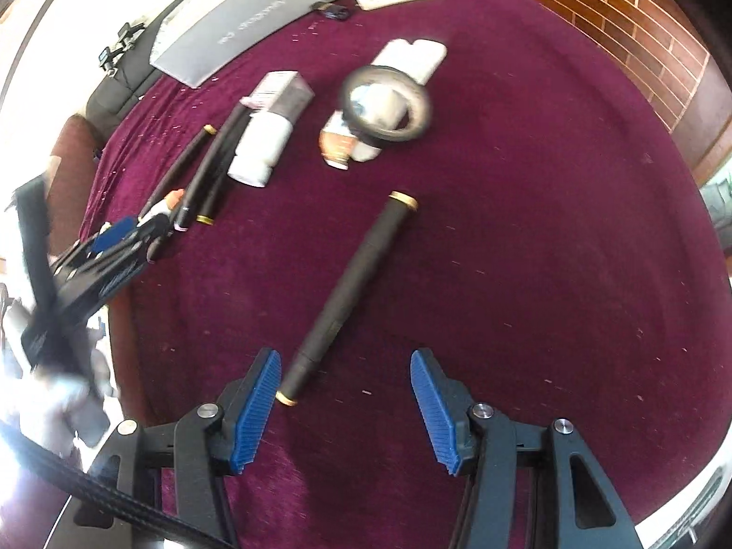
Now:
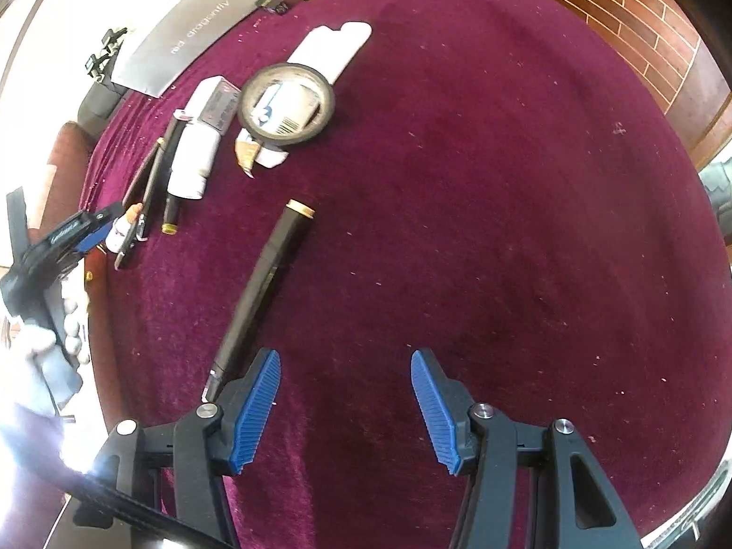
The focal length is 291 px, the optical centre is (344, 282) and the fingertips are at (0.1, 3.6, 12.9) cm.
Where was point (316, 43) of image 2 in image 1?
[400, 54]
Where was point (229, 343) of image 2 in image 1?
[319, 334]
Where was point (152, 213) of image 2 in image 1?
[198, 201]
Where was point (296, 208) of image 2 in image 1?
[403, 200]
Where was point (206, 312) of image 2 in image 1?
[277, 303]
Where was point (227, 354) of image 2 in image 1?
[316, 345]
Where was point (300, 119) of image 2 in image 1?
[390, 121]
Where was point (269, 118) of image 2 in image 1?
[363, 115]
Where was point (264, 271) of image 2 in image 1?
[367, 256]
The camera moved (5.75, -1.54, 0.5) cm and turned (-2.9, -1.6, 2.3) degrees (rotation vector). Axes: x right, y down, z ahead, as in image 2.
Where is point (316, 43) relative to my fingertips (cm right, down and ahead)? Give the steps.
Match in image 1: (400, 54)
Lens distortion: too large to triangulate
Estimated depth ≈ 14.6 cm
Right of the camera ≈ -1.9 cm
Down from the camera ≈ -16.2 cm
Offset = (right, down, depth) - fingertips = (-1.9, -16.2, 14.6) - (0.1, 3.6, 12.9) = (-2.0, -19.8, 1.7) cm
Between the fingers? no
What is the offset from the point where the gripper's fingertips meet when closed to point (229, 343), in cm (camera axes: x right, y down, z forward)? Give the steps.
Match in image 1: (319, 334)
Lens distortion: too large to triangulate
Estimated depth ≈ 15.2 cm
Right of the camera ≈ -6.5 cm
Down from the camera ≈ 3.4 cm
Offset = (right, down, depth) - fingertips = (-6.5, 3.4, 15.2) - (0.1, 3.6, 12.9) = (-6.6, -0.2, 2.3) cm
Between the fingers? no
